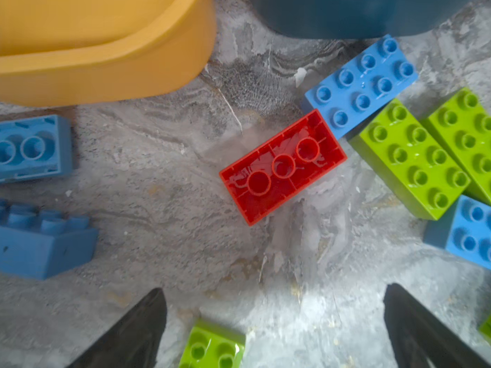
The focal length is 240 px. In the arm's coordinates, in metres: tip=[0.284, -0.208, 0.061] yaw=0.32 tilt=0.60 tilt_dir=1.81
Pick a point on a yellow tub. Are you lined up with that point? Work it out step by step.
Yellow tub: pixel (73, 26)
Where the gripper would land if it went straight down: (269, 264)
Error right in the image ≈ -0.124 m
Error up in the image ≈ 0.141 m
Image right, in the arm's axes = (cos(yaw), sin(yaw)) = (cos(0.32), sin(0.32)) = (0.949, 0.315)
Image up, in the arm's axes = (-sin(yaw), cos(yaw)) = (-0.315, 0.949)
Move = error right · image right + error up · image up = -0.124 · (0.949, 0.315) + 0.141 · (-0.315, 0.949) = (-0.162, 0.095) m
Target = tip + move = (0.284, -0.208) + (-0.162, 0.095) = (0.122, -0.113) m
Distance to move = √((-0.162)² + 0.095²) = 0.188 m
Lined up (within 0.02 m)? 0.188 ≥ 0.02, so no
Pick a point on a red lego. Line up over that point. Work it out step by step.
Red lego: pixel (264, 179)
Where the gripper would land if it went straight down: (269, 264)
Error right in the image ≈ -0.002 m
Error up in the image ≈ 0.047 m
Image right, in the arm's axes = (cos(yaw), sin(yaw)) = (cos(0.32), sin(0.32)) = (0.949, 0.315)
Image up, in the arm's axes = (-sin(yaw), cos(yaw)) = (-0.315, 0.949)
Move = error right · image right + error up · image up = -0.002 · (0.949, 0.315) + 0.047 · (-0.315, 0.949) = (-0.017, 0.044) m
Target = tip + move = (0.284, -0.208) + (-0.017, 0.044) = (0.267, -0.164) m
Distance to move = √((-0.017)² + 0.044²) = 0.047 m
Lined up to begin with (within 0.02 m)? 0.047 ≥ 0.02, so no
